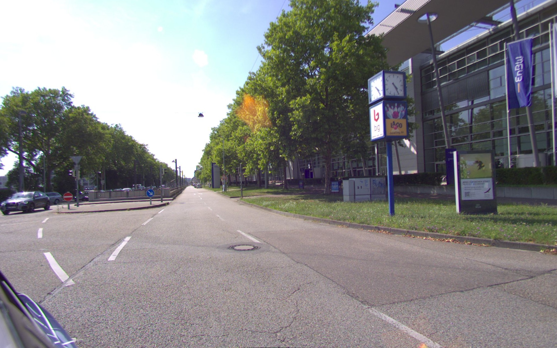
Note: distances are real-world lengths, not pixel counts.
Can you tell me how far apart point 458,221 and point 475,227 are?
112 centimetres

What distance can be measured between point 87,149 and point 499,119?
196 ft

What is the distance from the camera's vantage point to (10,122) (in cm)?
3948

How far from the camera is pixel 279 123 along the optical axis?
20.7m

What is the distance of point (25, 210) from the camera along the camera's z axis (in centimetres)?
2200

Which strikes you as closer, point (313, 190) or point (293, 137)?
point (293, 137)

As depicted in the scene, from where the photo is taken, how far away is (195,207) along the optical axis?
2236 centimetres

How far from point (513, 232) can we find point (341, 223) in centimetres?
465

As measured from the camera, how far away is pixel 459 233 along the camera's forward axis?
7521 mm

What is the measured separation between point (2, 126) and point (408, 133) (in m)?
50.0

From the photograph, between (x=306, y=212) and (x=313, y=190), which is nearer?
(x=306, y=212)

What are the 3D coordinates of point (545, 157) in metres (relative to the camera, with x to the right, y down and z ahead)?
(25.37, -1.44, 27.05)

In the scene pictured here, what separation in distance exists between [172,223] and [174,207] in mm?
12379

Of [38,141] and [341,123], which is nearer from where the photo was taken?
[341,123]

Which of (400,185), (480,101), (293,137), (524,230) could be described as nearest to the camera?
(524,230)

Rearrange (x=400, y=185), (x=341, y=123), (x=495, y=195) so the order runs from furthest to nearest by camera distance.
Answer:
(x=400, y=185) > (x=341, y=123) > (x=495, y=195)

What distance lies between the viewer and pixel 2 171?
125ft

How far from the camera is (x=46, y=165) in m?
45.9

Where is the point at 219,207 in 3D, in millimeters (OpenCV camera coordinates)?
(-4074, 2518, 21516)

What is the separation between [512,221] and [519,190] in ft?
36.9

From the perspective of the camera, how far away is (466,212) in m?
10.9

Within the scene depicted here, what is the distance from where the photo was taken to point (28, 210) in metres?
22.1

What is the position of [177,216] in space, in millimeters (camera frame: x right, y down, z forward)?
(-5167, 2266, 15561)
